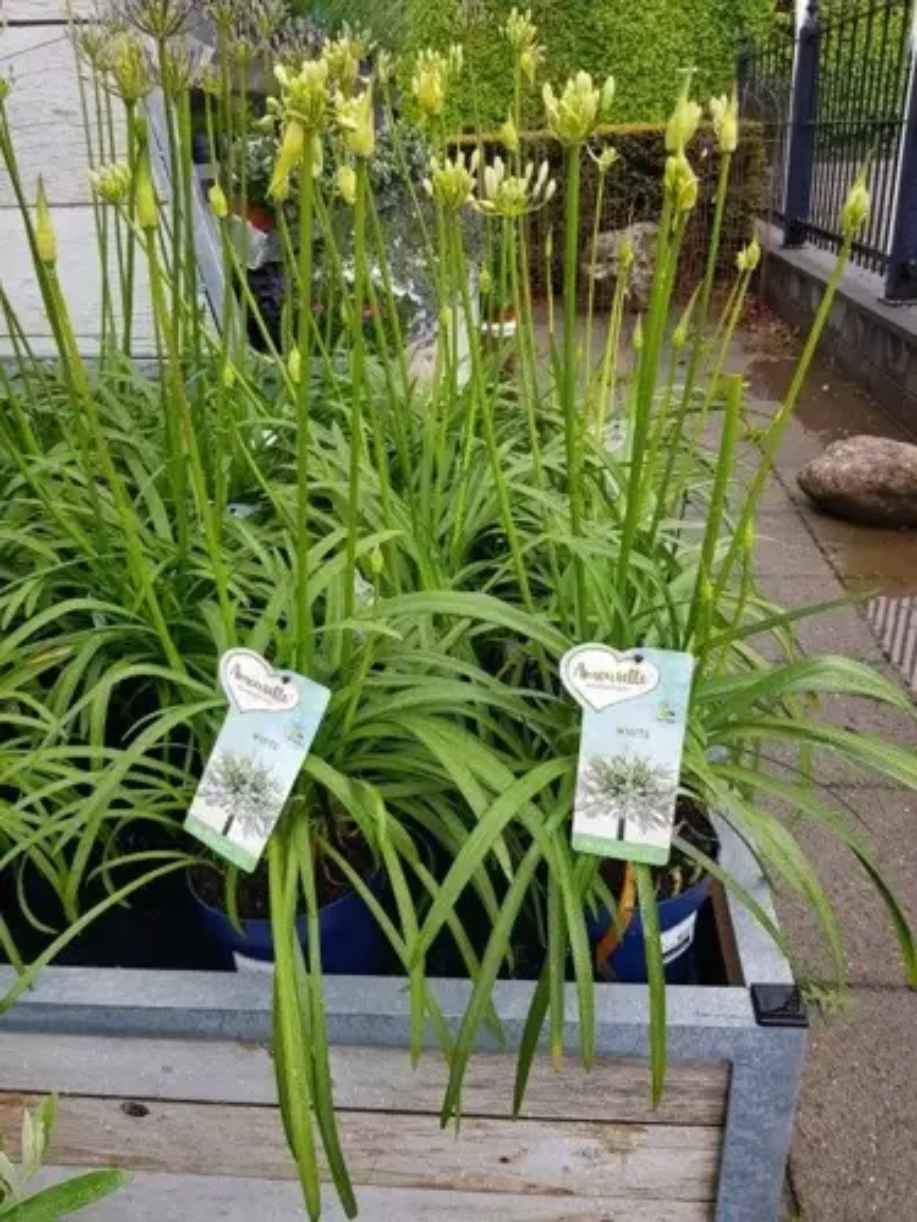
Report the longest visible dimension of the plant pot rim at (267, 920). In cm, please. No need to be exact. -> about 17 cm
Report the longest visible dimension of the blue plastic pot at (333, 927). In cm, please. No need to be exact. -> about 17 cm
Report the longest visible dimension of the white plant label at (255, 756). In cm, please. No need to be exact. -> about 17 cm
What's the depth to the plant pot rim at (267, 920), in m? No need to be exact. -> about 1.68 m
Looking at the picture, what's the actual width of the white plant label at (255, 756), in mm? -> about 76 mm
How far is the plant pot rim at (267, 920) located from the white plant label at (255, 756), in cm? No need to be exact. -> about 19 cm
